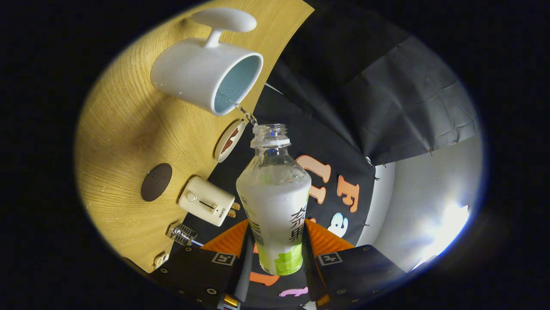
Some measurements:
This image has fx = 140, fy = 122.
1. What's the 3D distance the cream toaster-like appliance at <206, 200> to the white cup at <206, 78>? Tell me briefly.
Somewhere around 35.0 cm.
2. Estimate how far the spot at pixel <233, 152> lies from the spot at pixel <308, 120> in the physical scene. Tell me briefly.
About 62.9 cm apart.
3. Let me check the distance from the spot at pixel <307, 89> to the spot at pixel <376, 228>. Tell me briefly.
I get 205.1 cm.
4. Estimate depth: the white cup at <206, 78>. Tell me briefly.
Close to 6.4 cm.
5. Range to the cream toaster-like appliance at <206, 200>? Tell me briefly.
It's about 32.6 cm away.
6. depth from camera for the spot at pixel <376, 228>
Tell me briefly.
Around 134.8 cm.
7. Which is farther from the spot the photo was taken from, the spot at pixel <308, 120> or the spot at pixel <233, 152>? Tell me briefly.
That's the spot at pixel <308, 120>.
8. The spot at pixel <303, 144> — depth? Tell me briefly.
Somewhere near 90.4 cm.
